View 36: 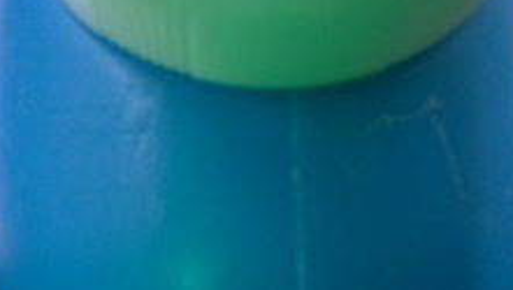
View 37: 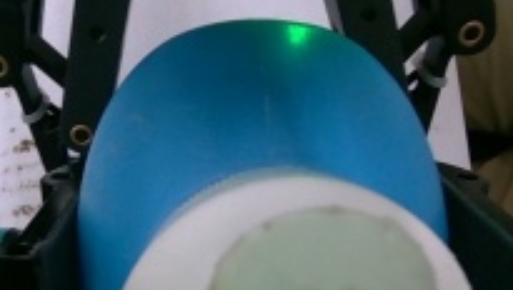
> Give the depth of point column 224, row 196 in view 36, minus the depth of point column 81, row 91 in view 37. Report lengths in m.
-0.060 m.
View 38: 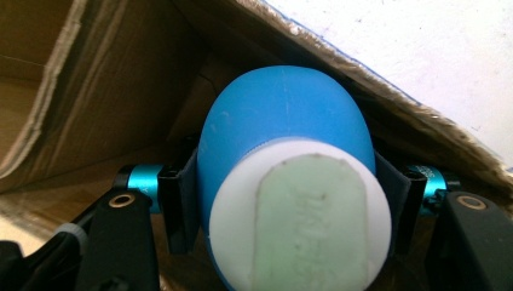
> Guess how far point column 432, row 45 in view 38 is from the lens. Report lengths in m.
0.227 m.
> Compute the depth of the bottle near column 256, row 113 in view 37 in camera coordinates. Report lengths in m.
0.077 m.
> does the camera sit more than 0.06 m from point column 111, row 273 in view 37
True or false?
True.
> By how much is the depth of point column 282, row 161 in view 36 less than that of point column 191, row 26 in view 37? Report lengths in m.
0.241 m.
